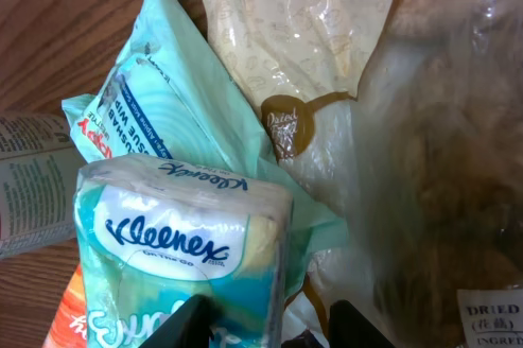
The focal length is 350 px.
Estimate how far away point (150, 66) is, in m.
0.115
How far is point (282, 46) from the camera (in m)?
0.112
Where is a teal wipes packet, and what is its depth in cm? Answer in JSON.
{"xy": [182, 223], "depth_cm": 8.4}
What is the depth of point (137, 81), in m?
0.118
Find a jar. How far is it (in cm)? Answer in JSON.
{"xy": [11, 160], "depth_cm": 13.4}
